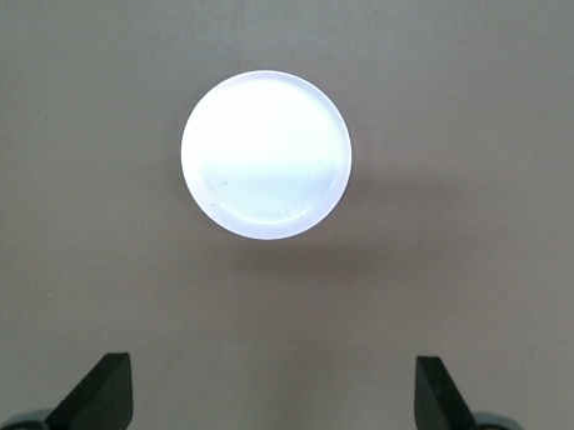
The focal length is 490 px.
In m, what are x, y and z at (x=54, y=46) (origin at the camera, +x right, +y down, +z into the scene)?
(-0.250, -0.181, 0.522)

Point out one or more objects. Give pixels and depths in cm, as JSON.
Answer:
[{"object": "empty pale pink plate", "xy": [268, 155], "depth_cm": 54.1}]

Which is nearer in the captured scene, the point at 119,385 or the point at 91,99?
the point at 119,385

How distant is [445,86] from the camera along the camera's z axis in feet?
1.699

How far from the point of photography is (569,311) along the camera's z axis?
1.896 feet

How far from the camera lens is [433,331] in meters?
0.590

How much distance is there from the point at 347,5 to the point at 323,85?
3.43 inches

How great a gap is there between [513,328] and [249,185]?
36.5cm

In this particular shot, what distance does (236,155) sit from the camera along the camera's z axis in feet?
1.778

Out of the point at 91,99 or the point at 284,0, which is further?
the point at 91,99

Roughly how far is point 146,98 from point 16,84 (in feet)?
0.467

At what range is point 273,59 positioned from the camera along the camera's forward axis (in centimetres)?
51.7

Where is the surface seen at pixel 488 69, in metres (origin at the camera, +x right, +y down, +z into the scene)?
(0.221, -0.160, 0.512)

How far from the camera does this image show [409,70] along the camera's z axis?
515 mm

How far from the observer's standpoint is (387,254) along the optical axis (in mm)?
568

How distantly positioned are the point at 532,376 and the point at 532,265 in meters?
0.148

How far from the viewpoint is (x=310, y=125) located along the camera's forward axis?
0.531 metres

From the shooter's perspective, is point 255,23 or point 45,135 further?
point 45,135
